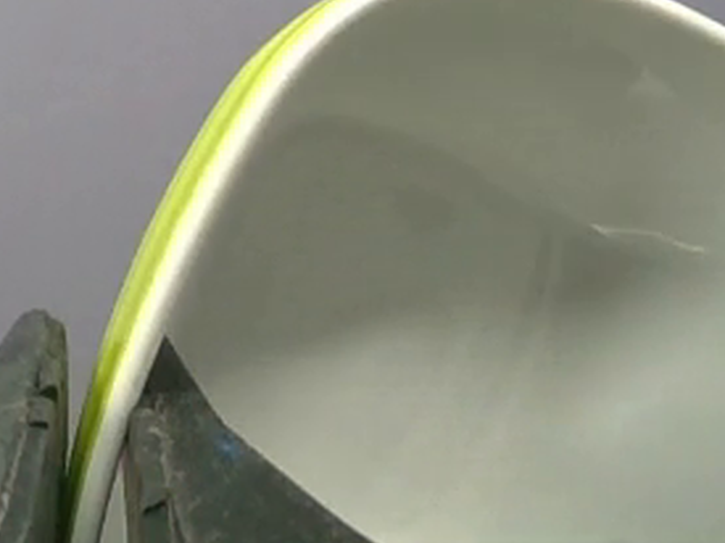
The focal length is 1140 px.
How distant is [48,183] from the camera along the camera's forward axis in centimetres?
70.0

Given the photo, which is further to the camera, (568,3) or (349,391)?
(349,391)

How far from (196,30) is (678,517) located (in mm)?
560

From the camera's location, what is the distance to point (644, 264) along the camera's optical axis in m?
0.182

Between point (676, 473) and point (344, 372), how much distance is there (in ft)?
0.166

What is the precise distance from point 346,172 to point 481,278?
3.0 centimetres

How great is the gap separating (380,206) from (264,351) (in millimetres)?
27

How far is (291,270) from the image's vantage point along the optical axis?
0.537 feet

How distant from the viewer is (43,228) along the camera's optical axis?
0.712 metres

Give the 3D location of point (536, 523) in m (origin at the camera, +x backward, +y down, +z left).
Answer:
(-0.184, 0.038, -0.025)

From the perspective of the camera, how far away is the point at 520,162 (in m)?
0.170

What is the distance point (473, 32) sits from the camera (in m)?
0.152

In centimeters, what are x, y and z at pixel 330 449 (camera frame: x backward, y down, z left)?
(-17.5, 2.6, 0.5)

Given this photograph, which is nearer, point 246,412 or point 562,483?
point 246,412

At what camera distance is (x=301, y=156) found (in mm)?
156

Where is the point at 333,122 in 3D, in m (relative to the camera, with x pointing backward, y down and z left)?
(-0.157, -0.020, 0.004)

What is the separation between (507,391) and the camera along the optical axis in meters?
0.184

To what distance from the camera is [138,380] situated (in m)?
0.116

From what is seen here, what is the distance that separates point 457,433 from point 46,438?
94 millimetres

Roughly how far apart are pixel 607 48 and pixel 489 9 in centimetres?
1.8
